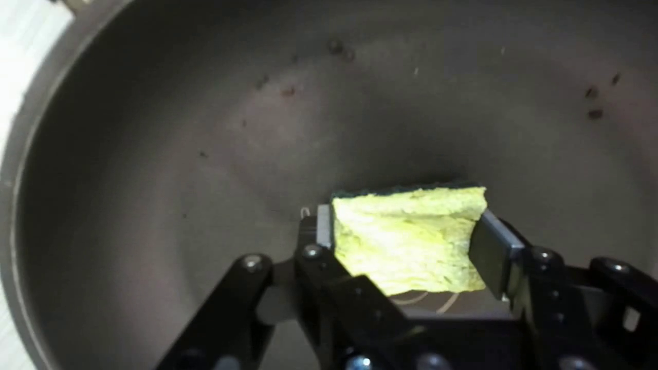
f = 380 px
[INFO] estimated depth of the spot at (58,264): 15.1cm.
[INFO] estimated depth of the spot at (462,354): 8.3cm.
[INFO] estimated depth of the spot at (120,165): 16.0cm.
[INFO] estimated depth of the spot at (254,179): 17.4cm.
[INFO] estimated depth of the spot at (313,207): 17.9cm.
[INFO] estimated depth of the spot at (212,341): 8.6cm.
